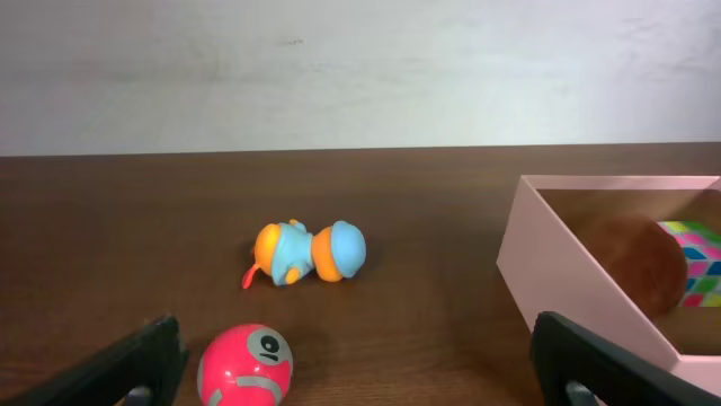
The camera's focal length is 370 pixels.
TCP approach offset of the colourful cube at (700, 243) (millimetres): 201
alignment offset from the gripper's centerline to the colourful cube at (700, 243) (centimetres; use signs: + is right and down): (29.9, 9.9)
